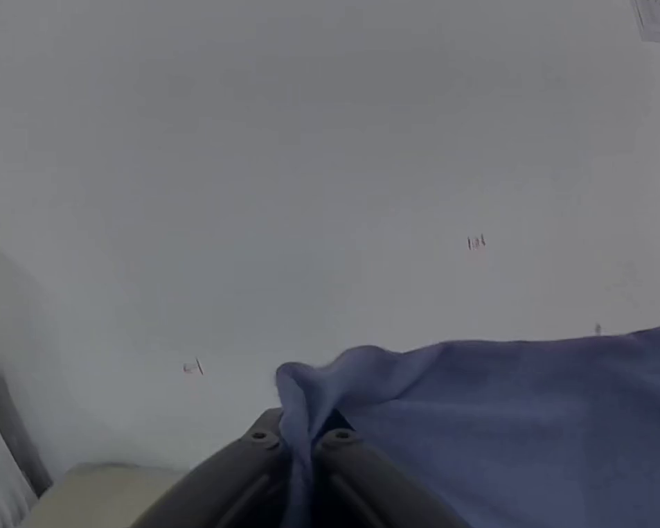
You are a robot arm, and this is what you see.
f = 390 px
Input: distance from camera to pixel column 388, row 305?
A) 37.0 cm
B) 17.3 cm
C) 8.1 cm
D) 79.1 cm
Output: D
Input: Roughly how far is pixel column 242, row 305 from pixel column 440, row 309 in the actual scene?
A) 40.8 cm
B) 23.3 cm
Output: A
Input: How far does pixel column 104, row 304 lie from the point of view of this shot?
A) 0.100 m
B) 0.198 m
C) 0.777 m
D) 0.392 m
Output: C
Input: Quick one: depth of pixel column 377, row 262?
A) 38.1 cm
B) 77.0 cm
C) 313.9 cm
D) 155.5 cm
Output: B
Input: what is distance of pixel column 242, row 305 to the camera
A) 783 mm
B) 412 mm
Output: A
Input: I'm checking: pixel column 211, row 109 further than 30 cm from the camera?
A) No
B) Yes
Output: B
